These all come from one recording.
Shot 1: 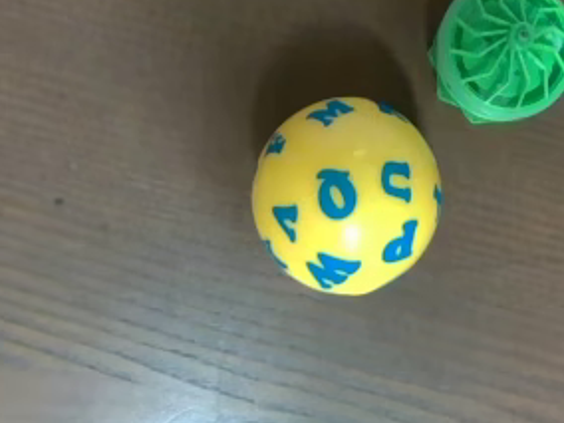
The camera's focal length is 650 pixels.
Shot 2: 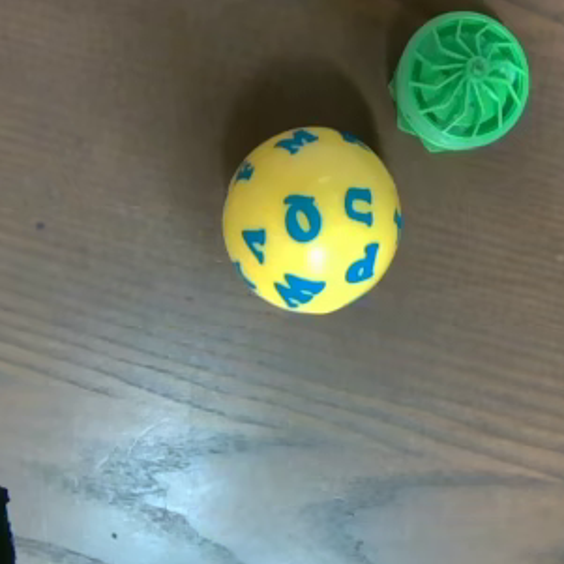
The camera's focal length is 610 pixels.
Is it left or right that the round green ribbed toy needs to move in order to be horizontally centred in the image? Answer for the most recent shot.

left

